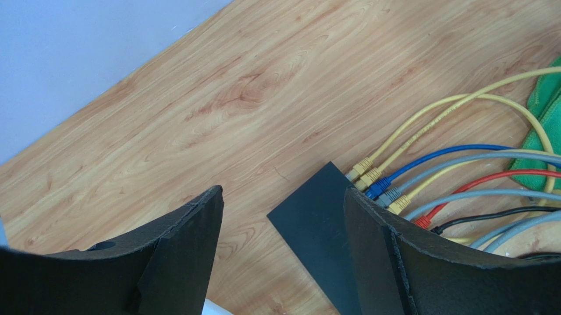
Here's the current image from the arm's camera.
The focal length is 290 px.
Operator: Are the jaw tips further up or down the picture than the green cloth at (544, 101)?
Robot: down
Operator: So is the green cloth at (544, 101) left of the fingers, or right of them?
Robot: right
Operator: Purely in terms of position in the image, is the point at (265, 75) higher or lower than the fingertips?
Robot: higher
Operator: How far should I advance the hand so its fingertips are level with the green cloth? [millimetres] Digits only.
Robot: 177
